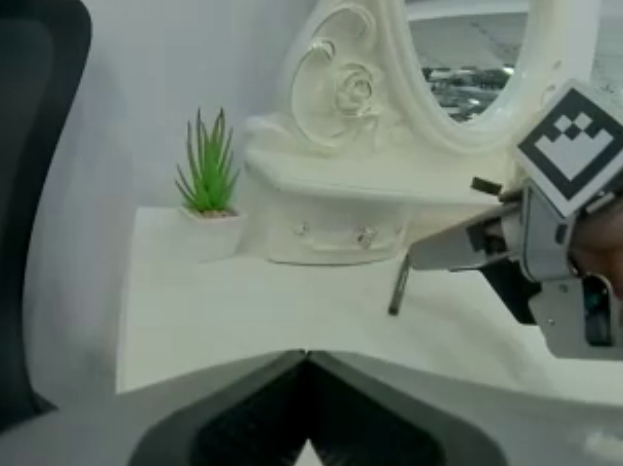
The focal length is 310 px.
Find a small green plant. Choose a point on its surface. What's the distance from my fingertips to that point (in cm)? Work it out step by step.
Where the fingertips would meet: pixel (321, 341), depth ≈ 11.0 cm
Small green plant: pixel (207, 194), depth ≈ 27.4 cm
Forward = object depth − fingertip depth = 27.4 − 11.0 = 16.4 cm
Right of the fingertips ≈ -9.1 cm
Down from the fingertips ≈ -5.6 cm
Straight-line distance = √(forward² + right² + down²) = √(16.4² + (-9.1)² + (-5.6)²) = 19.6 cm
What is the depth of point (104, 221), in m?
0.400
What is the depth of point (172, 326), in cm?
19.2
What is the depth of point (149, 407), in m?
0.065
